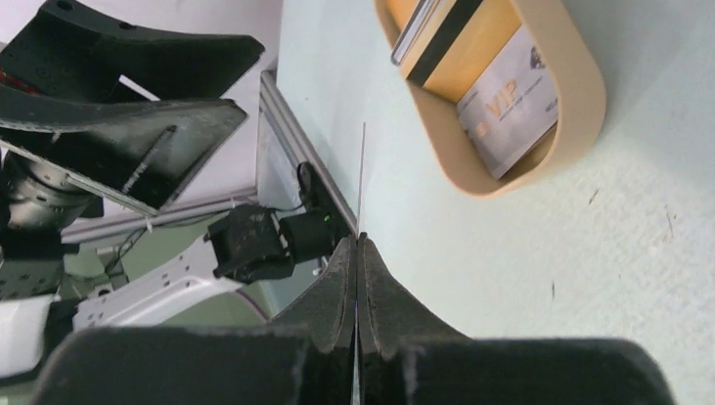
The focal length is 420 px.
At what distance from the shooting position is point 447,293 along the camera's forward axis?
1.235ft

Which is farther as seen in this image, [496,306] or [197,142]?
[496,306]

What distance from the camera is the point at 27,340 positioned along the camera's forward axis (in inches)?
15.66

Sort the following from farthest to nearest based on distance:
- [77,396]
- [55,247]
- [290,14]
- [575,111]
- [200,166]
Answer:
[290,14] → [55,247] → [200,166] → [575,111] → [77,396]

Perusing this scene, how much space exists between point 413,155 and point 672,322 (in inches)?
8.81

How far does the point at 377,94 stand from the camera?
0.41 m

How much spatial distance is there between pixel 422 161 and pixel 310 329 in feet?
1.02

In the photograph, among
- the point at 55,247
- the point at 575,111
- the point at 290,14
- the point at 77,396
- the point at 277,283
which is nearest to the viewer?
the point at 77,396

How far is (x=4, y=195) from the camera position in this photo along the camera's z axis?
0.26 m

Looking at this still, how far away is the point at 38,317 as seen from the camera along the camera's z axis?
0.37 meters

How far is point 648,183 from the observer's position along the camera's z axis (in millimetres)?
205

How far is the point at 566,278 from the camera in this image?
26.0 centimetres

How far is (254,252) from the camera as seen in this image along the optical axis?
0.47 m

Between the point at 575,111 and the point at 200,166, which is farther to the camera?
the point at 200,166

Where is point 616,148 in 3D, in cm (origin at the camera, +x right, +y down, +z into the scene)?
(13.4, -2.8, 21.5)

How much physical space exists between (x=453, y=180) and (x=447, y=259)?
11.8 cm

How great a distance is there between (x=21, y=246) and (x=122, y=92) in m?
0.14

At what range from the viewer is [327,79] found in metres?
0.50

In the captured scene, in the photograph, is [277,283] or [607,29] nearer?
[607,29]

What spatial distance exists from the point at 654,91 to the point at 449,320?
252 millimetres

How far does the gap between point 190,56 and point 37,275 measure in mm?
215

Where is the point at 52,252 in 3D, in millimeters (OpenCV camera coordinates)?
(-227, 38, 314)

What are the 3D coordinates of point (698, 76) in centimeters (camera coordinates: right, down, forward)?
(14.7, -5.4, 17.7)
